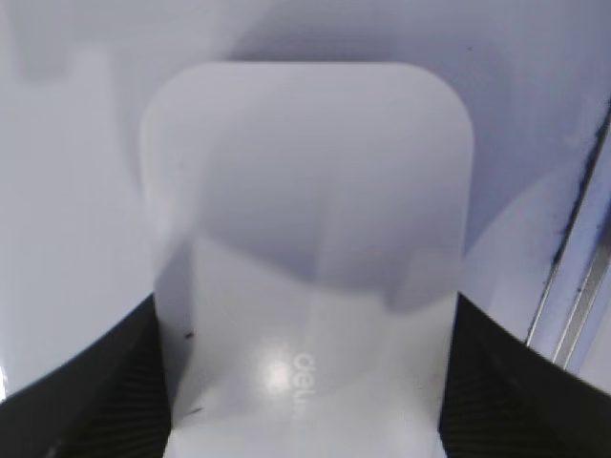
<question>How far apart are pixel (279, 25) and the spot @ (305, 219) in real space, point to point?</question>
<answer>4.3 cm</answer>
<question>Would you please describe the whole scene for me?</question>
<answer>This is a blurry close-up of a pale, whitish object with rounded corners and faint lettering on its face, in front of a pale bluish surface. Dark gripper parts show at the lower left and lower right, and a dark and shiny slanted edge runs along the right side.</answer>
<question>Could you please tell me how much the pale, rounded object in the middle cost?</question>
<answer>I'm sorry, but the photo doesn't show what that object cost.</answer>
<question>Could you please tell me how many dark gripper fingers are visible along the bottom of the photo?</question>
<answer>Two.</answer>
<question>Less than 5.3 cm from the camera: is that where pixel (242, 225) is? Answer yes or no.</question>
<answer>No</answer>
<question>Is the spot @ (305, 219) less than 4 cm away from where the picture was taken? Answer yes or no.</question>
<answer>No</answer>
